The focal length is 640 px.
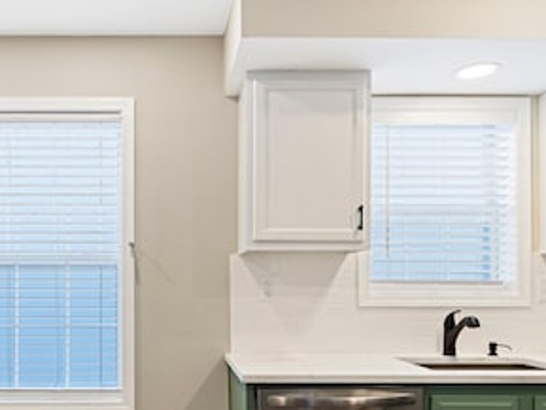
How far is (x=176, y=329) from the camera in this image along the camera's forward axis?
3035mm

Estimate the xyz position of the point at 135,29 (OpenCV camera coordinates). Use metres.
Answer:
(-0.66, -0.83, 3.07)

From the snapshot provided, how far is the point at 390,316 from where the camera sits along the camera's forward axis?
10.6 ft

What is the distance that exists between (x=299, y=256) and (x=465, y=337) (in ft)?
3.00

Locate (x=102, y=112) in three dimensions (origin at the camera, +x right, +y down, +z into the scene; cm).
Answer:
(-83, -45, 308)

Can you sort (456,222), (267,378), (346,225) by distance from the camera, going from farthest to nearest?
(456,222), (346,225), (267,378)

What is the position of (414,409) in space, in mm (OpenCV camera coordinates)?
(527, 776, 2461)

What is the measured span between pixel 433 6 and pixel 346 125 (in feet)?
1.77

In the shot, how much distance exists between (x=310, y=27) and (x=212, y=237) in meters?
1.08

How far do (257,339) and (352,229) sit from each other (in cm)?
72

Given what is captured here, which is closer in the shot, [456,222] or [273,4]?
[273,4]

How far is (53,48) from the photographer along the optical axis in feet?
10.1

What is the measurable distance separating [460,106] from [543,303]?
3.42 feet

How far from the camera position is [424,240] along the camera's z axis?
334cm

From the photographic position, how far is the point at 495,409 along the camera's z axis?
2.52m

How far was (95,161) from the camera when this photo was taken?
10.1 feet

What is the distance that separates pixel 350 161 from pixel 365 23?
560mm

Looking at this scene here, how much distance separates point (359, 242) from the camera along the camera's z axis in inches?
112

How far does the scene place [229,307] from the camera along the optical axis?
3.09 m

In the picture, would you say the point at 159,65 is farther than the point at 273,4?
Yes

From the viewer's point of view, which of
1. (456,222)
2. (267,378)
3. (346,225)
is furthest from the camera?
(456,222)

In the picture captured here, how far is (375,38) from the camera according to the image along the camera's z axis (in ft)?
8.52

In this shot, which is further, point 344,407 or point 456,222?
point 456,222
